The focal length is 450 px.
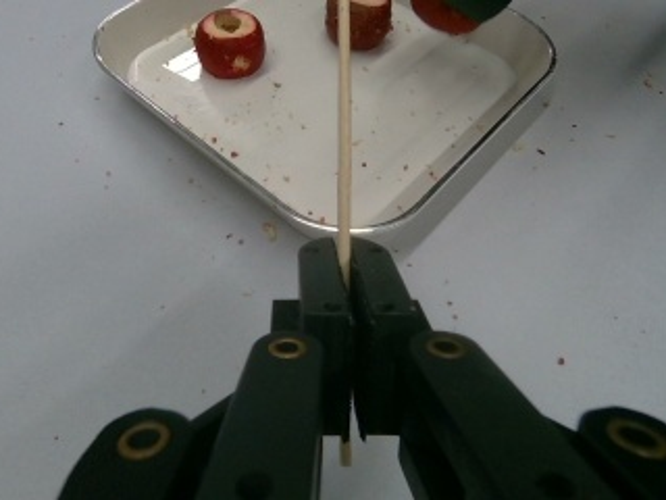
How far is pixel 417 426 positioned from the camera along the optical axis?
2.66 inches

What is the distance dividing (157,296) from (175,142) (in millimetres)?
66

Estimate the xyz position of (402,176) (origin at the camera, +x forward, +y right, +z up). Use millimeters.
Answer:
(171, 25, 28)

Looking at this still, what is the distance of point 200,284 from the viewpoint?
0.468ft

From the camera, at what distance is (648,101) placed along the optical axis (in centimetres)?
21.4

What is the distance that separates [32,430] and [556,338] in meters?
0.156

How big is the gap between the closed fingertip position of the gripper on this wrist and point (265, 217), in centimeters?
5.4

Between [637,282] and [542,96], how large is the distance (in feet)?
0.302

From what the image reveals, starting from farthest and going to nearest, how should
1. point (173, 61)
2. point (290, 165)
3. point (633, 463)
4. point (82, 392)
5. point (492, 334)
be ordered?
point (173, 61) → point (290, 165) → point (492, 334) → point (82, 392) → point (633, 463)

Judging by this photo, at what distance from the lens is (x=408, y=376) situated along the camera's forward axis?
6.7cm

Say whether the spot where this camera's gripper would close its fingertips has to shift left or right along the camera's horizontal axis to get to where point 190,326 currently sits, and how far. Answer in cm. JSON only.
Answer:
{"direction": "left", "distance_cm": 4.3}

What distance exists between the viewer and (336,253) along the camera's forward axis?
3.49 inches

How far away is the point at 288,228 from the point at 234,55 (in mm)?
77

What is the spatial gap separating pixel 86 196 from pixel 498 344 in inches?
5.81

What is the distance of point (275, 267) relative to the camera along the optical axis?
149 millimetres

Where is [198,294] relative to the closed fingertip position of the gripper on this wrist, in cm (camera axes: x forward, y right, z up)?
(2.7, -4.2, -0.7)

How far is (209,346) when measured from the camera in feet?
0.435

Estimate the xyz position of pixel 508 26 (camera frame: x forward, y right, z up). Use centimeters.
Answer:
(20.8, 7.8, 10.0)

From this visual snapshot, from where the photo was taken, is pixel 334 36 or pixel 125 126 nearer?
pixel 125 126

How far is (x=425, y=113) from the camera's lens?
0.625 ft

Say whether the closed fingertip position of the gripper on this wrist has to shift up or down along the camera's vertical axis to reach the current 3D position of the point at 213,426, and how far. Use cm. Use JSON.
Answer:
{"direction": "down", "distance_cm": 1.7}

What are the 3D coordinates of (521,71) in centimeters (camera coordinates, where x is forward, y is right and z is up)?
(20.7, 8.3, 7.9)

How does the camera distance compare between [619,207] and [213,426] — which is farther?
[619,207]

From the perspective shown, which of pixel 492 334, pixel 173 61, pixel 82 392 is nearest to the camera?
pixel 82 392

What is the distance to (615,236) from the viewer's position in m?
0.171

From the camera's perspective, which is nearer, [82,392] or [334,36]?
[82,392]

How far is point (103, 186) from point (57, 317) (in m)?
0.051
